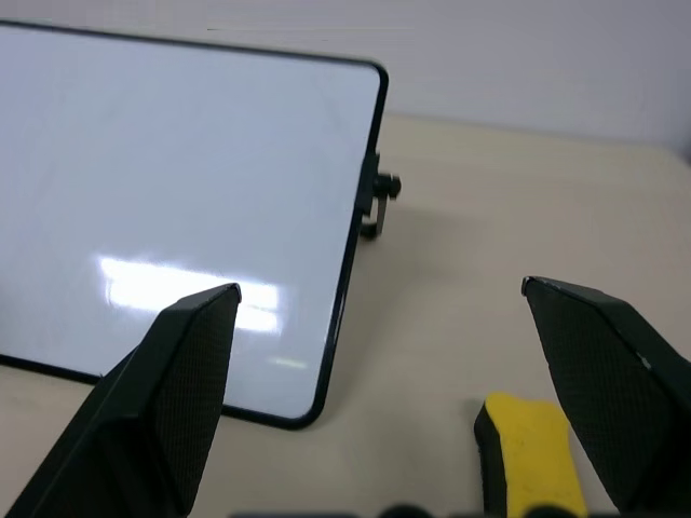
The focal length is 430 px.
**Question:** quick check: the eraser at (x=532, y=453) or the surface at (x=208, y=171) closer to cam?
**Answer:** the eraser at (x=532, y=453)

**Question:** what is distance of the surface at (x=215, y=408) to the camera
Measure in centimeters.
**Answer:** 8.5 cm

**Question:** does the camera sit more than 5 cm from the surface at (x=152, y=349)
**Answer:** yes

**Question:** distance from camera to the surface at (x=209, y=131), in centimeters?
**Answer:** 24.6 cm

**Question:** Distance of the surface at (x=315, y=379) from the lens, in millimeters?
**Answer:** 207 mm

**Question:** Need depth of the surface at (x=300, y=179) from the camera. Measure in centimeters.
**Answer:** 23.6 cm

